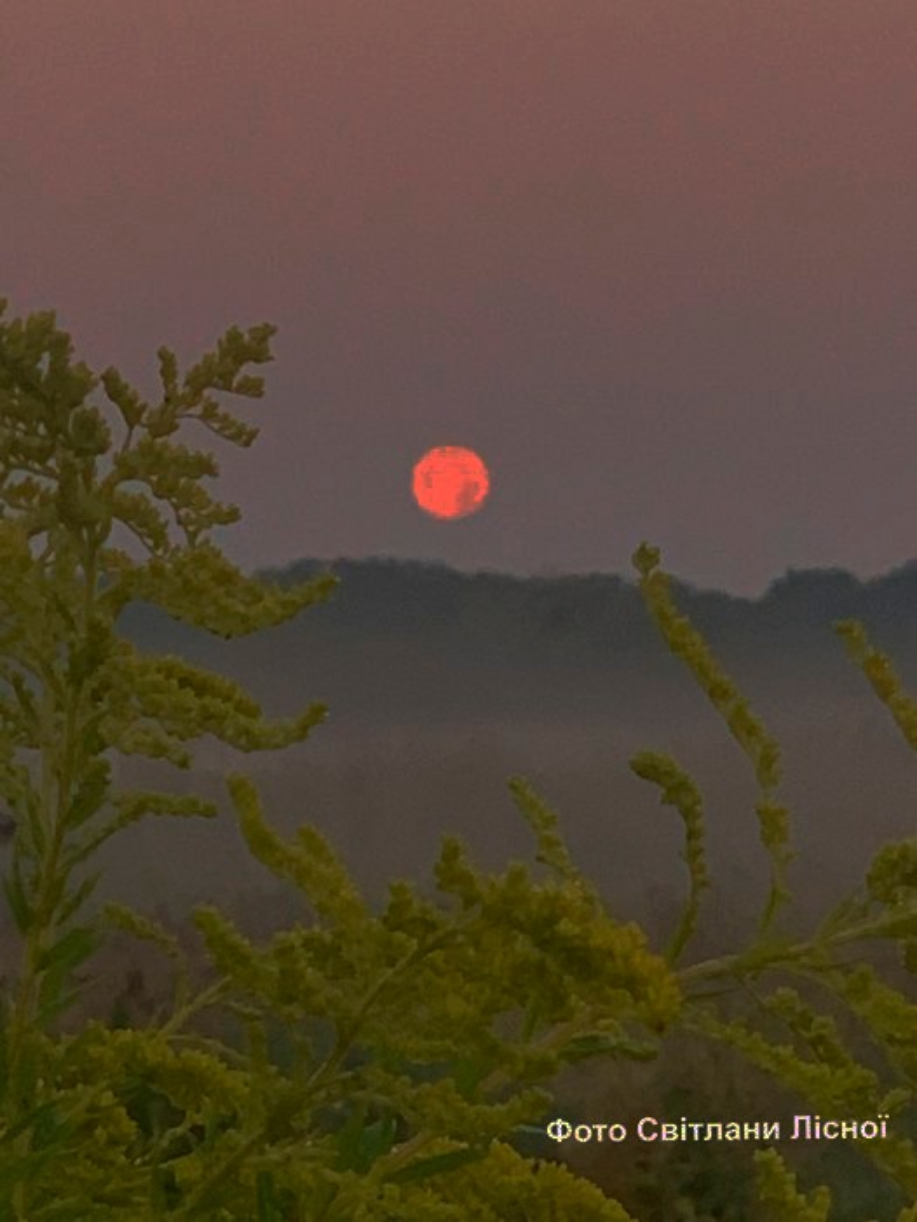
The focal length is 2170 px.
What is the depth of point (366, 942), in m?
0.80
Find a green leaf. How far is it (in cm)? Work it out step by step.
Pixel: (438, 1165)
Endpoints: (387, 1179), (487, 1149)
Size in the image = √((487 - 387)² + (1179 - 1149)²) = 104 px
Physical size ≈ 4.2 cm
Depth = focal length · physical size / size in the image = 2170 · 4.2 / 104 = 87.6 cm
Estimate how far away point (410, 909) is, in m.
0.79
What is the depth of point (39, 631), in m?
0.91
